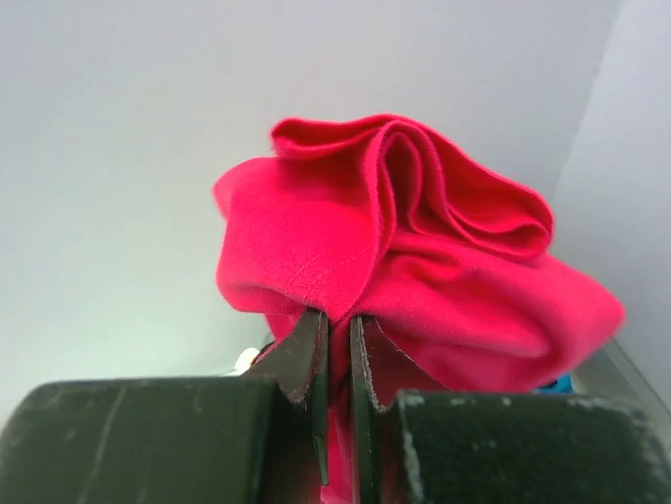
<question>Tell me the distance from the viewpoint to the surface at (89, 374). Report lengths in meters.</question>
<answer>0.574</answer>
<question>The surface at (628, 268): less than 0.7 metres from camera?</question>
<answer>yes</answer>
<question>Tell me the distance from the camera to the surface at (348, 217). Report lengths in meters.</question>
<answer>0.143</answer>
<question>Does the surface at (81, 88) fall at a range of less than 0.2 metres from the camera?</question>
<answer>no</answer>
